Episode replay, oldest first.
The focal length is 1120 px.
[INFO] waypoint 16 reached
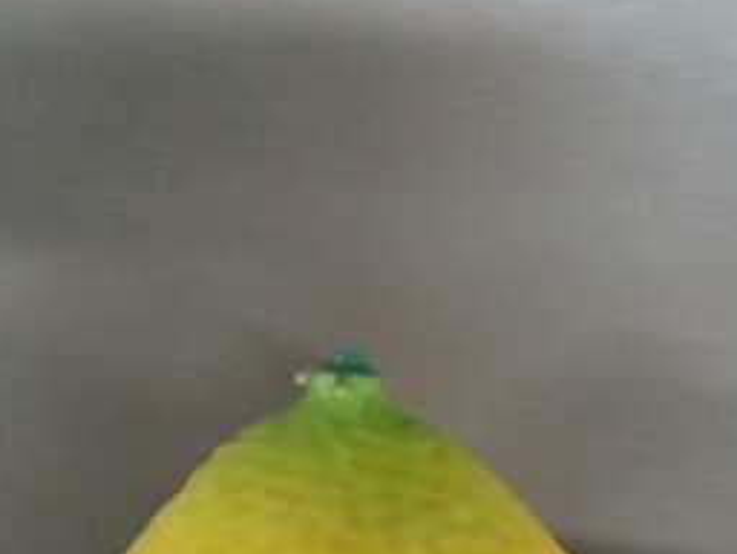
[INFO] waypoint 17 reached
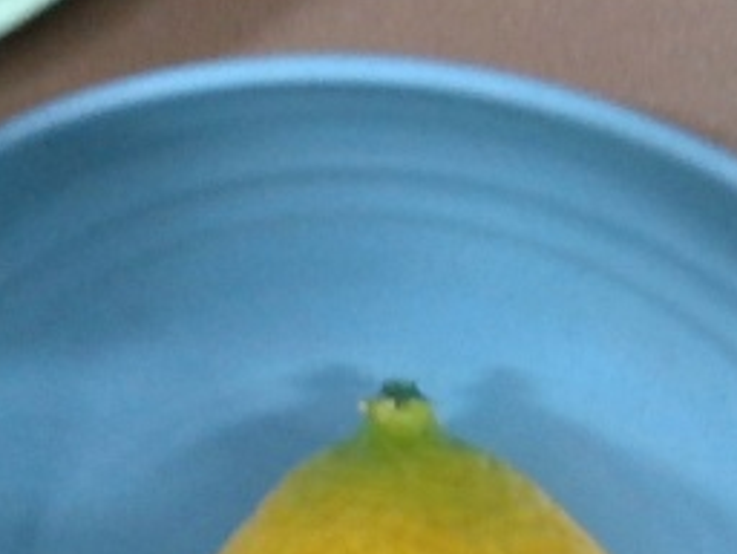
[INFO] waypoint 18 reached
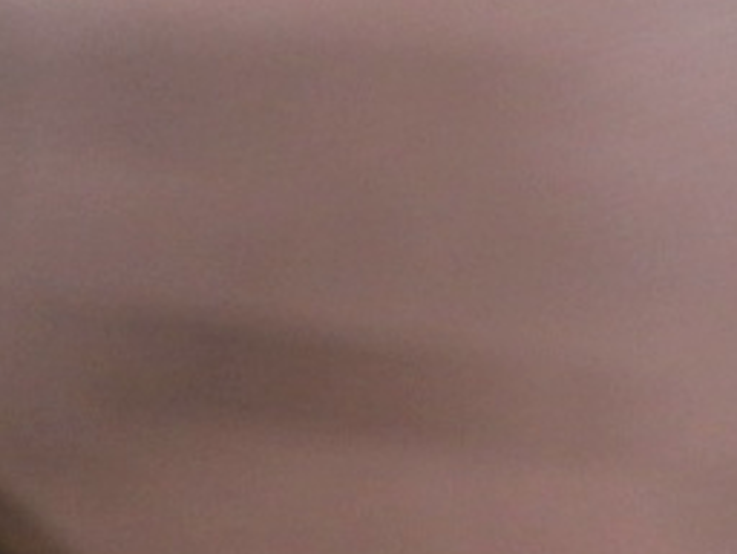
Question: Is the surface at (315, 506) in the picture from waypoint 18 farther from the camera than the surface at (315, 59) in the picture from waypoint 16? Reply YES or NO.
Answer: YES

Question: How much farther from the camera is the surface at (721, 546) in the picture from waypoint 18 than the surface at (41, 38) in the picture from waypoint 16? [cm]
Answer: 15.4 centimeters

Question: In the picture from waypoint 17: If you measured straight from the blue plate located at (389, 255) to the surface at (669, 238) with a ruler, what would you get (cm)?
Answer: roughly 3.5 centimeters

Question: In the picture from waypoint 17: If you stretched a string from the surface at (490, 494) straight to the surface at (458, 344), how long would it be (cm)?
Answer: roughly 2.7 centimeters

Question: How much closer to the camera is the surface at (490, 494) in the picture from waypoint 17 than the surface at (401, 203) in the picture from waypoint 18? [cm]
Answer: 19.8 centimeters

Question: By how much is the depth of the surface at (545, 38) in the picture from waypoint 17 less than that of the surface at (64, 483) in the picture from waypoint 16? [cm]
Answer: 3.7 centimeters

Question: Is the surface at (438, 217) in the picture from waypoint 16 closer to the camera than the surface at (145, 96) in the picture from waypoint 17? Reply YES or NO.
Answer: NO

